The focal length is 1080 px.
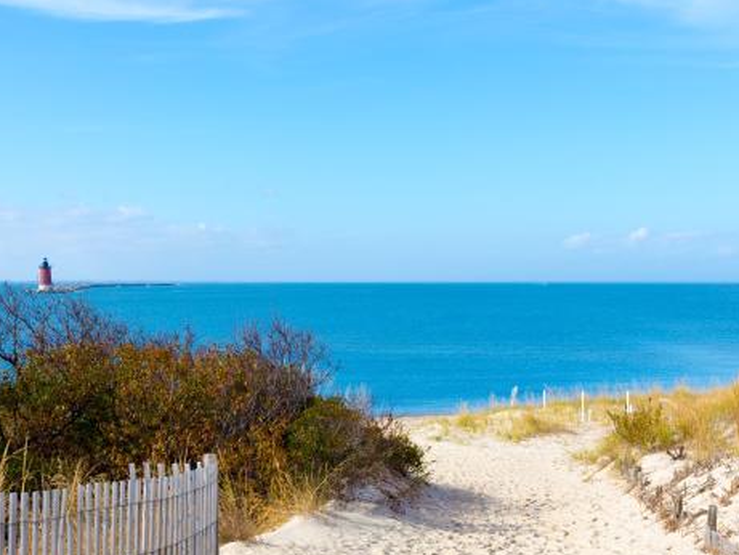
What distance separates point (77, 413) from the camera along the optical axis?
12.4 metres

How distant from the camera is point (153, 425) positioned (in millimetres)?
12518

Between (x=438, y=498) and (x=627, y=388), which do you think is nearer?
(x=438, y=498)

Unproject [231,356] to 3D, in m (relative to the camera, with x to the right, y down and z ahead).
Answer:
(-1.77, 1.03, 13.79)

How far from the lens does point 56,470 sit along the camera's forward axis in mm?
11237

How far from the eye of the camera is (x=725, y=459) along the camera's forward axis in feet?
51.0

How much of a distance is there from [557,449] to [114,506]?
18371 millimetres

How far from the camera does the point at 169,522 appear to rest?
5699mm

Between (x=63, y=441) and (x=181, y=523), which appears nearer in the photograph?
(x=181, y=523)

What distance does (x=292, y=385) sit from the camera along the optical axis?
47.4 feet

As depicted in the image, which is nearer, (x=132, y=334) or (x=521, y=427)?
(x=132, y=334)

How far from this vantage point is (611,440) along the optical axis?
64.3ft

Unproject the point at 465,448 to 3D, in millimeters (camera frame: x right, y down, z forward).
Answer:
(1958, 3554, 22614)

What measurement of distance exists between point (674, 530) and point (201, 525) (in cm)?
836

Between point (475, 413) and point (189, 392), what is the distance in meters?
18.4

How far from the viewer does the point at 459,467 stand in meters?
19.4

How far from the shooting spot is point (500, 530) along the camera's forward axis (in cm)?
1324

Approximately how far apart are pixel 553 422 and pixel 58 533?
2211cm

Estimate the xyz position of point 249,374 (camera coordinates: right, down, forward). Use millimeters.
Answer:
(-1548, 1254, 13798)

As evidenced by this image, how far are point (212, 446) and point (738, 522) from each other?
20.2 ft

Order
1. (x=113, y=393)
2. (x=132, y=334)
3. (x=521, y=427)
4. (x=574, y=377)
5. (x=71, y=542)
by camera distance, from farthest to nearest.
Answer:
(x=574, y=377)
(x=521, y=427)
(x=132, y=334)
(x=113, y=393)
(x=71, y=542)

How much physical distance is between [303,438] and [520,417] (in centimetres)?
1385

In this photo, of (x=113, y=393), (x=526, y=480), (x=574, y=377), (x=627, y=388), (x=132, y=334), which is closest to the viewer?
(x=113, y=393)
